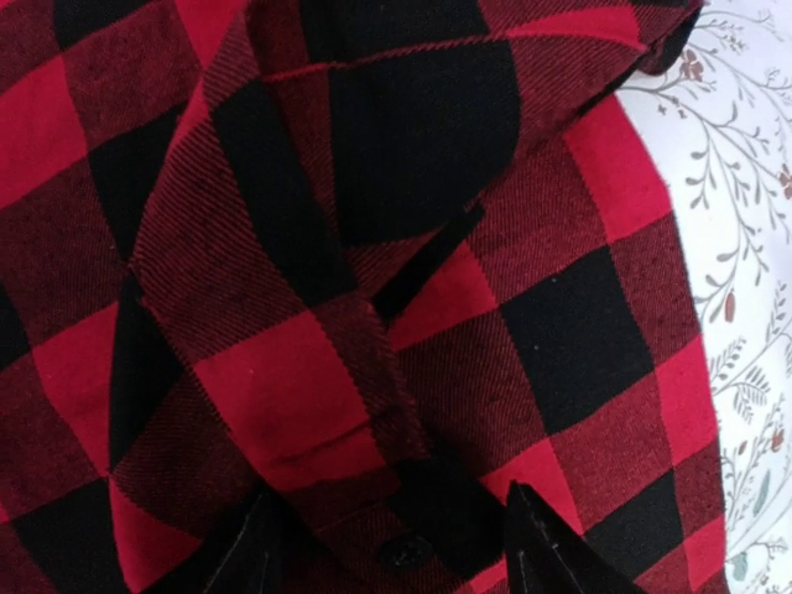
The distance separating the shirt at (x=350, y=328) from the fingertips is 0.05 metres.
